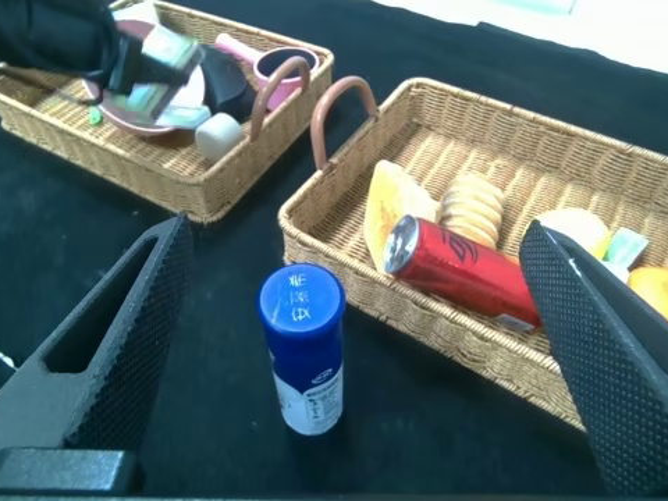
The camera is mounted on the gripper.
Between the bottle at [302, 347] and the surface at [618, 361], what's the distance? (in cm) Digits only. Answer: 18
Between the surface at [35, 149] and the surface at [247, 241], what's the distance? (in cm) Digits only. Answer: 35
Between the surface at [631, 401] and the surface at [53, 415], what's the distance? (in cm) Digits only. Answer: 10
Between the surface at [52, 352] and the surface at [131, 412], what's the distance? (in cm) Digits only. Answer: 2
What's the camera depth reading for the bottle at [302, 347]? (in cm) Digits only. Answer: 25
